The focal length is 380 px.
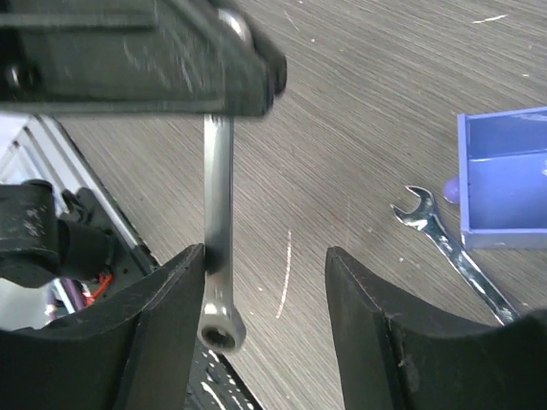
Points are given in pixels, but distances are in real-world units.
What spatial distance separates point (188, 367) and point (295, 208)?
24.6 centimetres

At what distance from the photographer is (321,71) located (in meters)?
0.377

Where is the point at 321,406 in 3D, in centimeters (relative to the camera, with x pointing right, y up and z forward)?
(3.9, -16.0, 29.7)

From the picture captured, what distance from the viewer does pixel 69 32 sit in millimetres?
103

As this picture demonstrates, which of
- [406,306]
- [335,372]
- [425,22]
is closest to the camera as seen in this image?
[406,306]

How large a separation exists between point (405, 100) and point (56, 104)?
293 millimetres

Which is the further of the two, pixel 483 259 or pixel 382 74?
pixel 382 74

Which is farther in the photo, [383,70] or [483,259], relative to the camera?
[383,70]

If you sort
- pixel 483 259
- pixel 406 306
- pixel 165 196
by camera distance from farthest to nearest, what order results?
pixel 165 196, pixel 483 259, pixel 406 306

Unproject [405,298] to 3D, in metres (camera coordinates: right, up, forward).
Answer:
(0.032, -0.023, 0.092)

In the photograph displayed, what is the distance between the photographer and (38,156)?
560 millimetres

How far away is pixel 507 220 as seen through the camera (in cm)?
27.1

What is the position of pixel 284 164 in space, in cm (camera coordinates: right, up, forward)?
(1.1, 3.9, 36.9)

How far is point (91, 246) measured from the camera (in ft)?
1.315

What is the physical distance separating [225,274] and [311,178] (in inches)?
8.77

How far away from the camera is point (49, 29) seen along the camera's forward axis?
10.2 centimetres

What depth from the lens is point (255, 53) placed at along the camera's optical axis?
0.099m

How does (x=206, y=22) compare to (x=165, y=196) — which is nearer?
(x=206, y=22)

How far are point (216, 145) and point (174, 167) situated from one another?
32.5cm

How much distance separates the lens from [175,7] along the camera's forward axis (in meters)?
0.095

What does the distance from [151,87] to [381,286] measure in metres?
0.084

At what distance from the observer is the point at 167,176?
0.435 m

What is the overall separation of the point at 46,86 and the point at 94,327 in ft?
0.258
